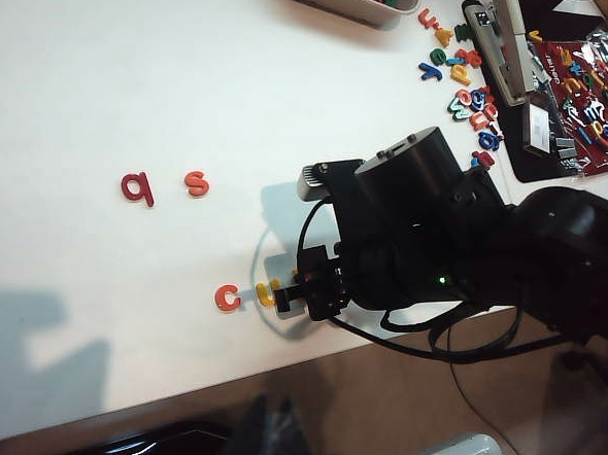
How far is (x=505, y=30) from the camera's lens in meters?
0.641

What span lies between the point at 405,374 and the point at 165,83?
1.122 metres

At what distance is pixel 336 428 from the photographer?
121.4 centimetres

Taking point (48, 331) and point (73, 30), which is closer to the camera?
point (48, 331)

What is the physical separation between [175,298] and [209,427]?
0.752 metres

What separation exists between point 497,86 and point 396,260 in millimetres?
460

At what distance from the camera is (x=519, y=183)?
2.098 ft

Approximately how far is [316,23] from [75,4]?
0.259 metres

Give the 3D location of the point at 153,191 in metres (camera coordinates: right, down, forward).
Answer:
(-0.138, -0.033, 0.433)

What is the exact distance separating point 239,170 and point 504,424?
53.66 inches

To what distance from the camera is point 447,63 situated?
0.637 metres

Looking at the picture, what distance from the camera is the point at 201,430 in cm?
101.8

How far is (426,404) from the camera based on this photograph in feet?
4.403

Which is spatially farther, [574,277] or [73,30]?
[73,30]

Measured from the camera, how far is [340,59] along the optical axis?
0.563 metres

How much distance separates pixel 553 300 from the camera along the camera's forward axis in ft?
0.758

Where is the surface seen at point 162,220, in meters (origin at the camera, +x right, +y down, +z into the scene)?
(-0.129, -0.006, 0.430)

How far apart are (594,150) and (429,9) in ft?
1.123

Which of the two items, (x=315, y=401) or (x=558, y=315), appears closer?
(x=558, y=315)

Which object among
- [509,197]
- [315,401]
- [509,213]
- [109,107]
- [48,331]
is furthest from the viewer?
[315,401]

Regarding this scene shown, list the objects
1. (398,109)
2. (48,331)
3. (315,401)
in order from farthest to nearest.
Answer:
(315,401) → (398,109) → (48,331)

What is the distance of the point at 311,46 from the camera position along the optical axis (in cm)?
54.9

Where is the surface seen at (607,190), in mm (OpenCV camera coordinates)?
(474, -57, 721)
